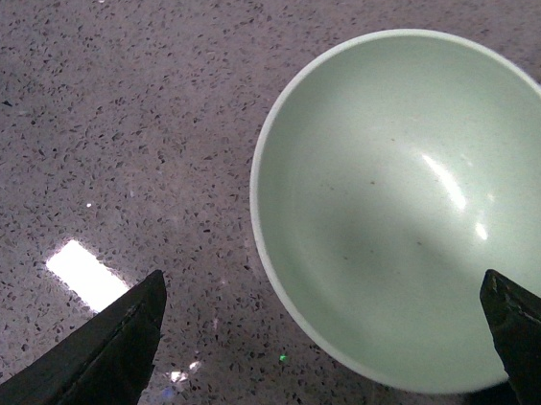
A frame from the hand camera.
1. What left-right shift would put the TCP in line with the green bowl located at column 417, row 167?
About 0.057 meters to the right, I think.
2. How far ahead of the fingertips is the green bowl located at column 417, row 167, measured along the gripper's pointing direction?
The green bowl located at column 417, row 167: 0.094 meters.
